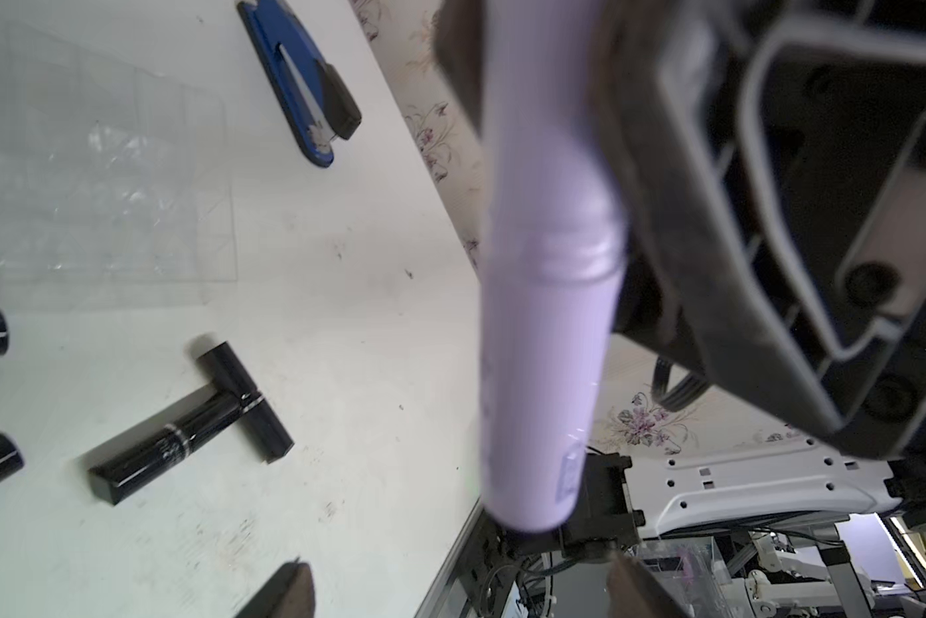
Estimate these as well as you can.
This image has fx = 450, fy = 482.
to reach the blue stapler do the jaws go right? Answer yes or no.
no

If the gripper moves 7 inches in the direction it points, is it still short of the blue stapler, or not? Answer yes or no.
yes

